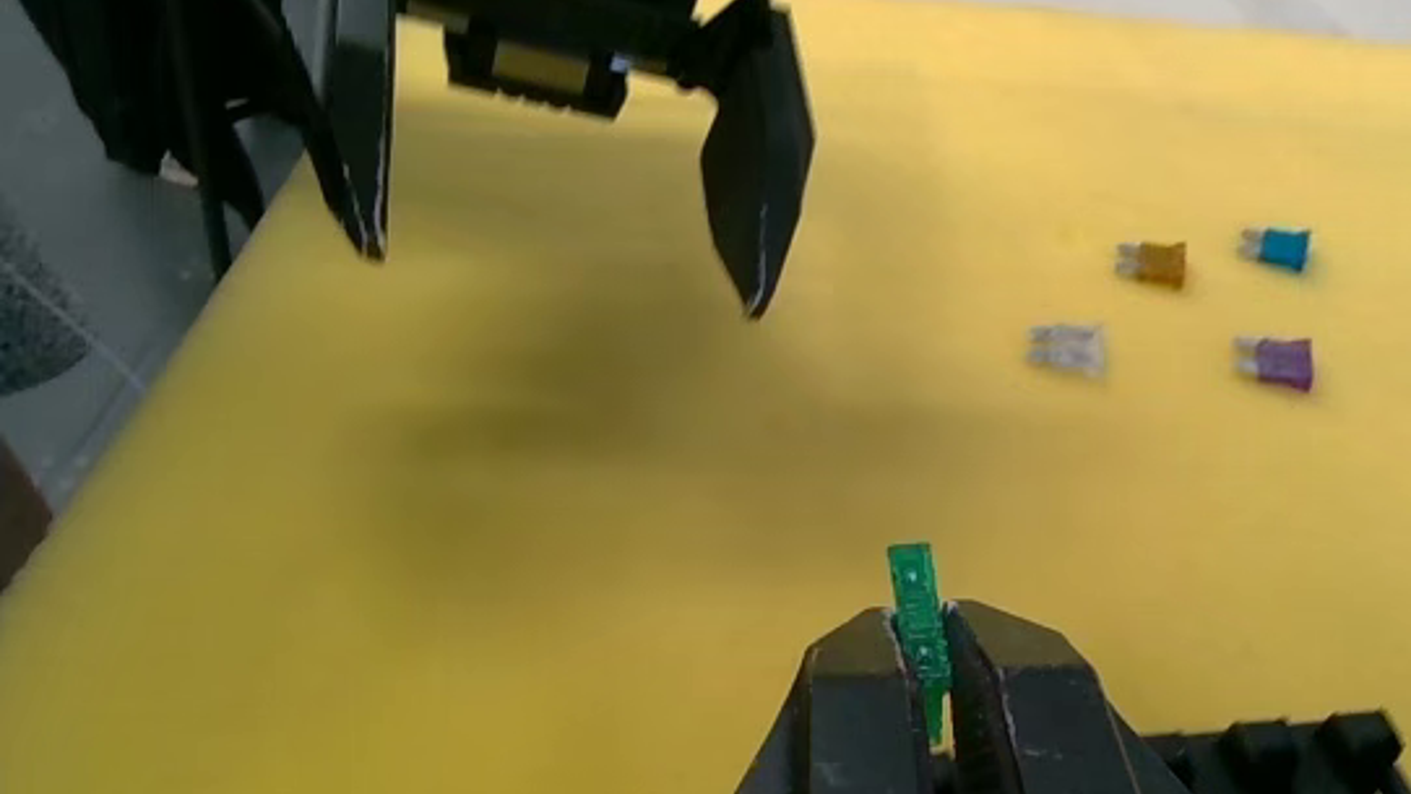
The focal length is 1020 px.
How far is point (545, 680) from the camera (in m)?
0.17
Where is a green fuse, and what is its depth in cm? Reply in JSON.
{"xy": [917, 605], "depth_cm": 10.0}
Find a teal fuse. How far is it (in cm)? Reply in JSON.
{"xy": [1282, 248], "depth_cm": 30.4}
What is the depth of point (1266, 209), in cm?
33.3
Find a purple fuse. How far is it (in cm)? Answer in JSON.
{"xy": [1282, 360], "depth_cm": 26.6}
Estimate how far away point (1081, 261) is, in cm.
29.6
